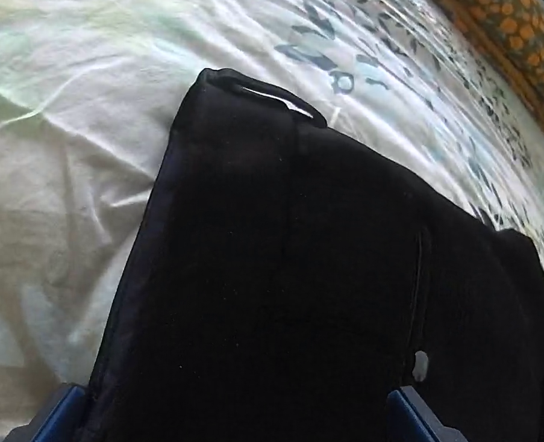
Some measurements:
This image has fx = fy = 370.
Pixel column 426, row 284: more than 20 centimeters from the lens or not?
Nope.

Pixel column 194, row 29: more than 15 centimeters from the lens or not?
Yep.

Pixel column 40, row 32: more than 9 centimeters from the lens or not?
Yep.

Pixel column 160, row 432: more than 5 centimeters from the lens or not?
Yep.

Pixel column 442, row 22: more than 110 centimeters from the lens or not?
Nope.

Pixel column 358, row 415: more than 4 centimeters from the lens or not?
Yep.

